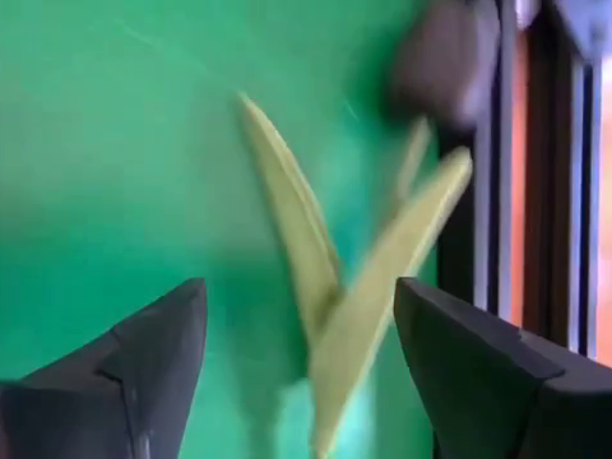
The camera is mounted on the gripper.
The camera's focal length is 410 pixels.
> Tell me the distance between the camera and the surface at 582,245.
I'd estimate 7.6 inches.
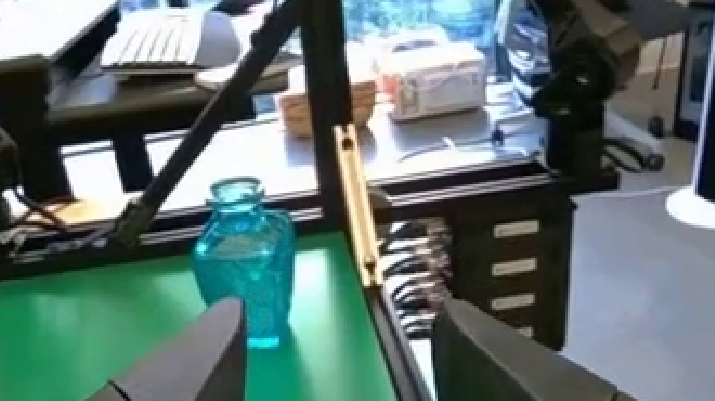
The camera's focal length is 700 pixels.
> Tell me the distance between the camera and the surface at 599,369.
I'd estimate 68.0 inches.
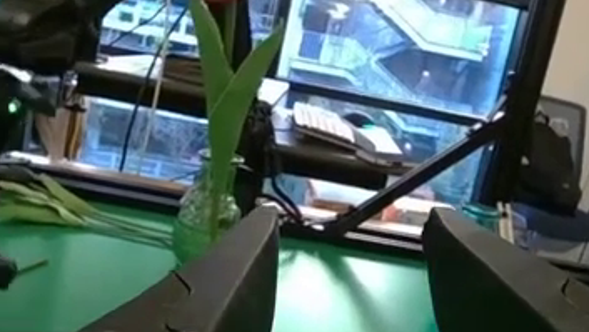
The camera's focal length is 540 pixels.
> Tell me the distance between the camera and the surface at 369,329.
I'd estimate 22.8 inches.
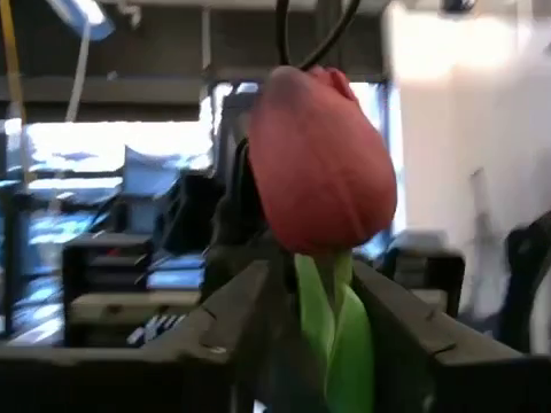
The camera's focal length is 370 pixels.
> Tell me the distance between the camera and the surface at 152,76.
I'd estimate 133.0 inches.
